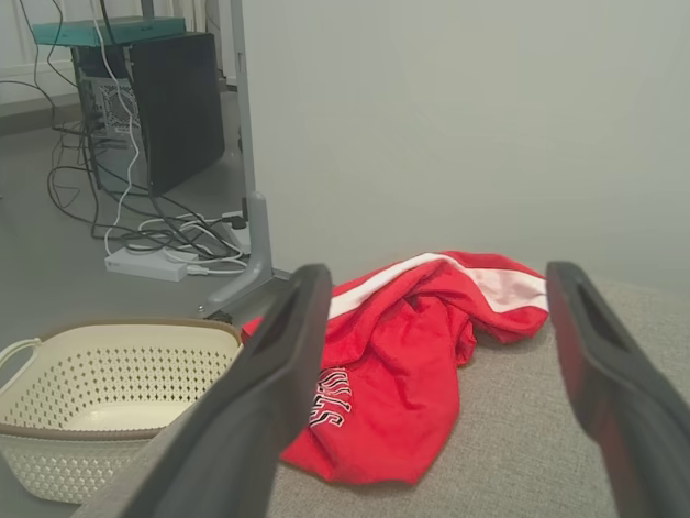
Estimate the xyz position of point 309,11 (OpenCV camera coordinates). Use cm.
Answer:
(-5.9, -41.0, 89.7)

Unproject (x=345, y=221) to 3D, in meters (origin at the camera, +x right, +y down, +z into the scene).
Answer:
(0.002, -0.073, 1.034)

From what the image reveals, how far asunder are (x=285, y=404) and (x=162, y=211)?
1.700m

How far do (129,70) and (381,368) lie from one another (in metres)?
1.466

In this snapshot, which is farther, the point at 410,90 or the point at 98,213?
the point at 98,213

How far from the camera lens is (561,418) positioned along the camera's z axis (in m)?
0.331

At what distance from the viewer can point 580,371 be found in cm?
7.9

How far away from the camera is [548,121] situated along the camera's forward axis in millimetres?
760

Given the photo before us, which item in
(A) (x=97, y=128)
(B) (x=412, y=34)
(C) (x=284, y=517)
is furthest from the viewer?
(A) (x=97, y=128)

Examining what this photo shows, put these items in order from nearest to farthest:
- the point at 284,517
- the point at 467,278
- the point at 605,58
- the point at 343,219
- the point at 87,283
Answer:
the point at 284,517 → the point at 467,278 → the point at 605,58 → the point at 343,219 → the point at 87,283

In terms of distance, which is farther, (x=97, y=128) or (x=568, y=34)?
(x=97, y=128)

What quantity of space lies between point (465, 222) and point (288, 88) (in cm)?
39.4

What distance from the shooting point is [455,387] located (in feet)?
1.127

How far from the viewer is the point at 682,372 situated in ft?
1.180

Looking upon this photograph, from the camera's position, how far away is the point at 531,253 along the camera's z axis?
2.804 ft

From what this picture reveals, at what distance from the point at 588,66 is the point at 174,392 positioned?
79.4cm

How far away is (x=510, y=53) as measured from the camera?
752mm

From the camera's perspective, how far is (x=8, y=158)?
7.163ft

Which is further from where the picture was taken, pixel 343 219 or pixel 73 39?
pixel 73 39

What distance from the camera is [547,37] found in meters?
0.716

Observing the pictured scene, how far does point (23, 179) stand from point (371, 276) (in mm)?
1902

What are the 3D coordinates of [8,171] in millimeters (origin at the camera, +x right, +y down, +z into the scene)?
(-1147, -308, 2057)

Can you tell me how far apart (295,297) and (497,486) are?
0.249 m
